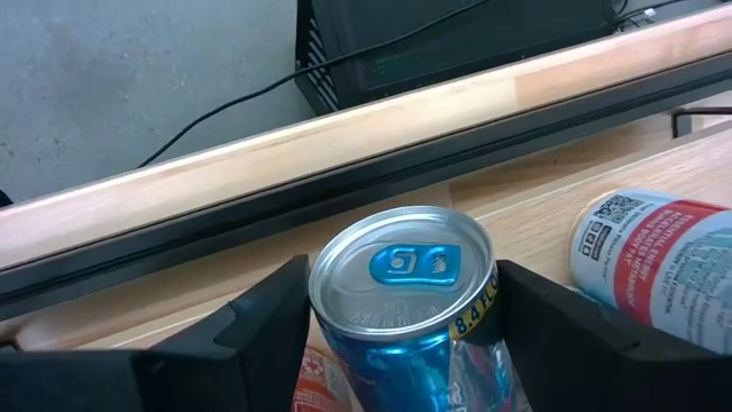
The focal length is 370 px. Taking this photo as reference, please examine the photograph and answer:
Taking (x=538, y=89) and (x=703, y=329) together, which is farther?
(x=538, y=89)

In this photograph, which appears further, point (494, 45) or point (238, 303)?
point (494, 45)

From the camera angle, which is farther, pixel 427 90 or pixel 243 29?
pixel 243 29

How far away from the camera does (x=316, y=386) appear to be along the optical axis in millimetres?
128

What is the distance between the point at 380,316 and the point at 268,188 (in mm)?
108

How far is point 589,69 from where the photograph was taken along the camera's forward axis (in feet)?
0.645

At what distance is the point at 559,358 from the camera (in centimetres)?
7.4

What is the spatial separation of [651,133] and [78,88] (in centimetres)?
108.4

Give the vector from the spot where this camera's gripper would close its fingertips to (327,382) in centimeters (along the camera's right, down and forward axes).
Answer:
(-2.5, 4.3, 2.3)

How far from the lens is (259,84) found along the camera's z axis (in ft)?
3.024

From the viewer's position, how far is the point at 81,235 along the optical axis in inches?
6.61

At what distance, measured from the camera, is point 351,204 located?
0.570 feet

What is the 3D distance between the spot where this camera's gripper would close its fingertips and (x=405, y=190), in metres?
0.073

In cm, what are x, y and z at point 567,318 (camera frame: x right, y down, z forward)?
(3.8, 2.1, 7.1)

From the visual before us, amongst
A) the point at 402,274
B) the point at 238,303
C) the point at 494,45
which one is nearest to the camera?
the point at 238,303

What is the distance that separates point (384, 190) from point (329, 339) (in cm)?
9.3

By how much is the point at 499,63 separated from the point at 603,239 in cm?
45.3

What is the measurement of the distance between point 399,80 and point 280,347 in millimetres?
489

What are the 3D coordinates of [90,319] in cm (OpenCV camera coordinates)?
(-13.8, 5.5, 18.1)

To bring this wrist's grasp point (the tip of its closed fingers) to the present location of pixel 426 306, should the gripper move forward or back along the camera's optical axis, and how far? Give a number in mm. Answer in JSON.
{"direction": "back", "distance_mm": 23}

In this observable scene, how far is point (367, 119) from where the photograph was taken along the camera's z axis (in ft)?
0.600

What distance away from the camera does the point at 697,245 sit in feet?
0.406

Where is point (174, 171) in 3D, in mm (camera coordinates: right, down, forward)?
(-91, -18, 172)

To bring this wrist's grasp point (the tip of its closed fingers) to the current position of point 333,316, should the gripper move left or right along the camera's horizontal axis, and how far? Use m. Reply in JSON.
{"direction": "left", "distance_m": 0.019}

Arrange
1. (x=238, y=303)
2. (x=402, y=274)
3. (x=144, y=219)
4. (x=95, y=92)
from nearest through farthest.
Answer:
(x=238, y=303)
(x=402, y=274)
(x=144, y=219)
(x=95, y=92)

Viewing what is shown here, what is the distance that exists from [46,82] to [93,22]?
176 mm

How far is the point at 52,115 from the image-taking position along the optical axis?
0.856 metres
